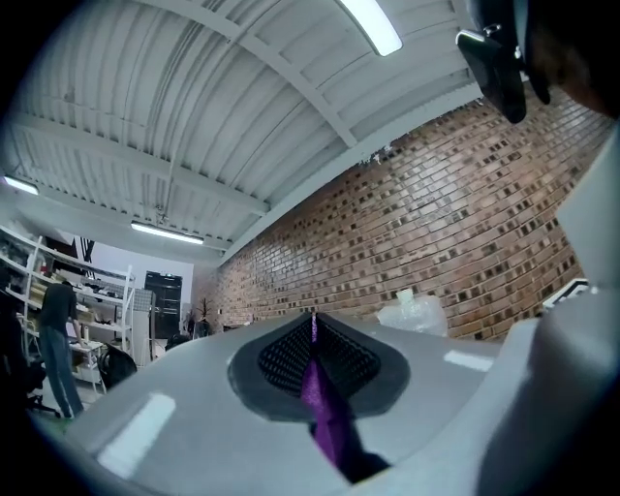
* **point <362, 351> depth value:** 5.8 centimetres.
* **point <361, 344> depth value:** 6.0 centimetres.
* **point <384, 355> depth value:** 5.1 centimetres.
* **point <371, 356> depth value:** 5.4 centimetres.
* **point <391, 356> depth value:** 4.9 centimetres.
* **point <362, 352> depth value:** 5.8 centimetres.
